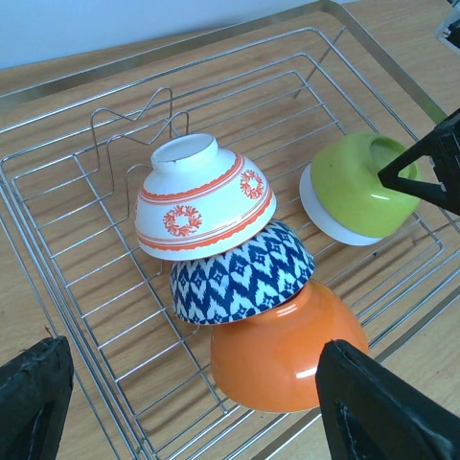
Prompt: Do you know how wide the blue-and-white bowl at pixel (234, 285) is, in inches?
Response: 1.8 in.

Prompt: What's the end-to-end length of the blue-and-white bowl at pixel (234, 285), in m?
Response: 0.105 m.

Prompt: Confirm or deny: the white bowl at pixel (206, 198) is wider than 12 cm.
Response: No.

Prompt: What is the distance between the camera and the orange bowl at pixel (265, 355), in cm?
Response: 23.7 cm.

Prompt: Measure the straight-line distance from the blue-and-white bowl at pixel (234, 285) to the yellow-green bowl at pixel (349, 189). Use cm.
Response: 16.8 cm.

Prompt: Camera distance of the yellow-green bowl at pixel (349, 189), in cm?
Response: 34.2 cm.

